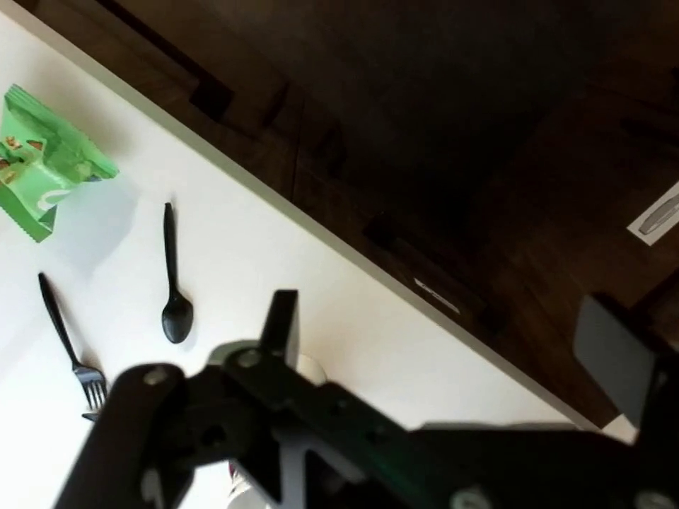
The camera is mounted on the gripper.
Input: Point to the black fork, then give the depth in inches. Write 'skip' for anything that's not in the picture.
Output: [60, 325], 18.4 inches
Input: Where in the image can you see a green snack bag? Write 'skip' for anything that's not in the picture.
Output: [41, 165]
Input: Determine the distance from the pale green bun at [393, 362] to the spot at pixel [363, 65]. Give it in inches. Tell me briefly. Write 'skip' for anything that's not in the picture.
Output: skip
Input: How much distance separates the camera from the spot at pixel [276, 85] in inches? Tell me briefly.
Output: Around 38.0 inches.
